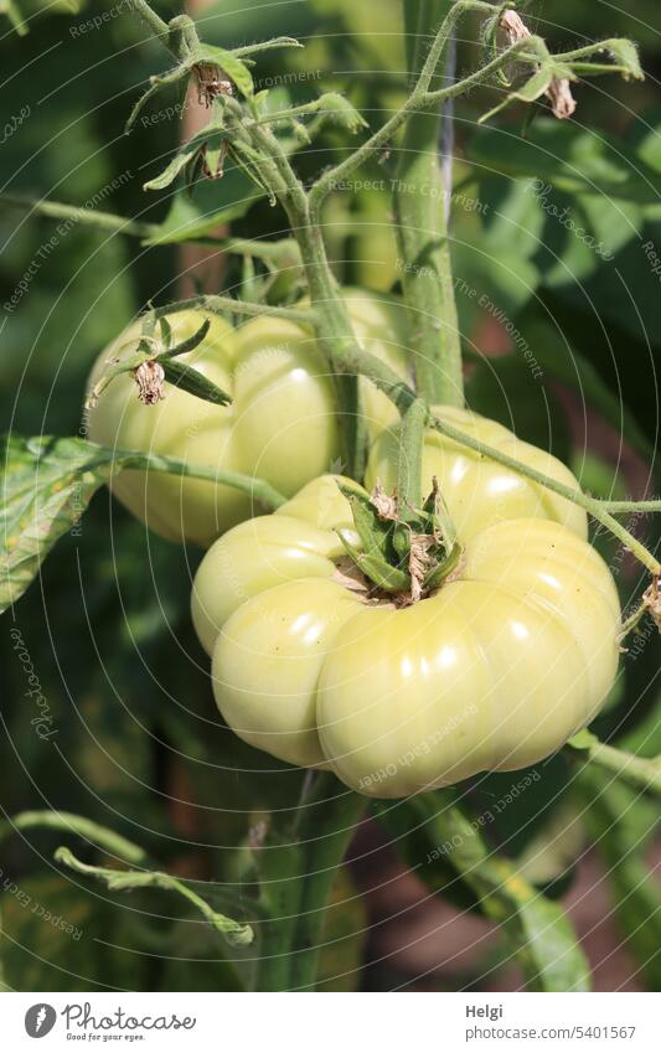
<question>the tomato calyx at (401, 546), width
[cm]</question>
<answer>Approx. 3.3 centimetres</answer>
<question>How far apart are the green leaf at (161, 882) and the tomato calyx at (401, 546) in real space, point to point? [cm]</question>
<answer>Approx. 12.1 centimetres</answer>
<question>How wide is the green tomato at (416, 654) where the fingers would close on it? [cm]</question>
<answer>Approx. 9.8 centimetres</answer>
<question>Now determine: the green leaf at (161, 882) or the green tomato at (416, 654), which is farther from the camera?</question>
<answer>The green leaf</answer>
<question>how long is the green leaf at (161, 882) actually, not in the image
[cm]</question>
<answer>Approx. 5.7 centimetres</answer>
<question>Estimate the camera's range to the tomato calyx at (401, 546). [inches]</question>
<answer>Approx. 17.8 inches</answer>
